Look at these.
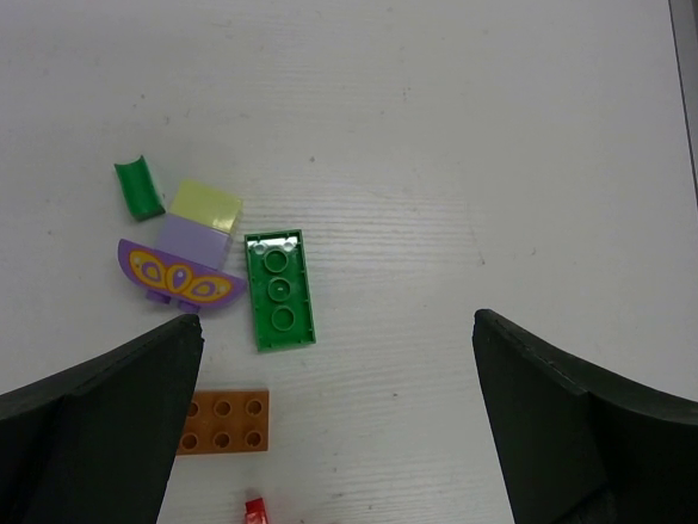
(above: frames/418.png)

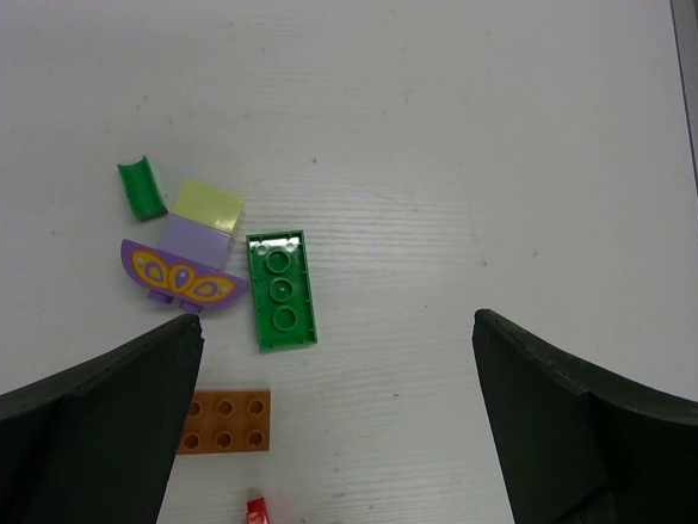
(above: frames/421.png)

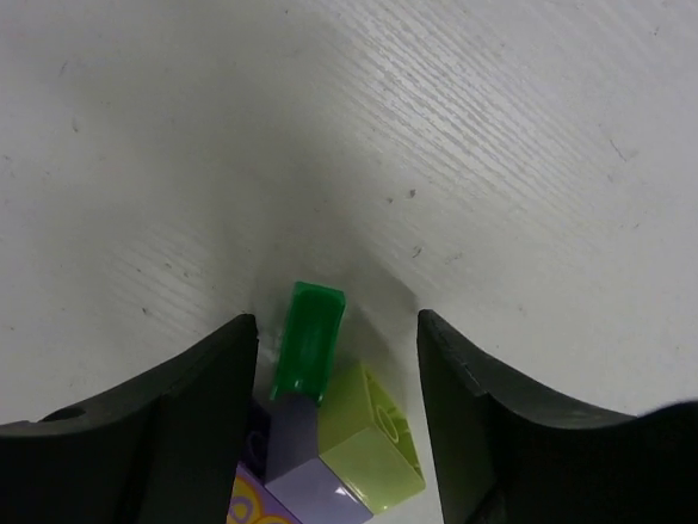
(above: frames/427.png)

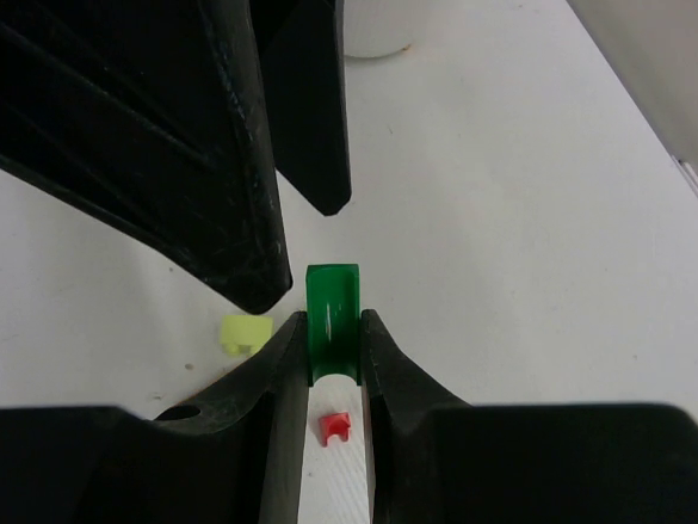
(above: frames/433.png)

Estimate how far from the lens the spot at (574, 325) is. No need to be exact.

38 cm

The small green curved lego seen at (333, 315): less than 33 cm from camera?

Yes

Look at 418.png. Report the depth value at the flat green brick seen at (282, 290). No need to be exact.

26 cm

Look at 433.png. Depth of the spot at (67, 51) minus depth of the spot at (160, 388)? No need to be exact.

-23 cm

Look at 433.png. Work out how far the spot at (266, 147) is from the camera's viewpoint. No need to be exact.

10 cm

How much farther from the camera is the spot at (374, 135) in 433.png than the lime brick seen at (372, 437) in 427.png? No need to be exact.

27 cm

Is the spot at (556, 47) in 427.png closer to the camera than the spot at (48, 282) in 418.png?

Yes

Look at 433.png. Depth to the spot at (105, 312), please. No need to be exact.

32 cm

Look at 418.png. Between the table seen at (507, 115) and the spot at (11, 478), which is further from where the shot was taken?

The table seen at (507, 115)

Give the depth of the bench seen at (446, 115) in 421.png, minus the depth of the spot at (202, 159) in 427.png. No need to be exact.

17 cm

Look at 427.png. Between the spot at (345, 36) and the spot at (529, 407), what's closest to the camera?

The spot at (529, 407)

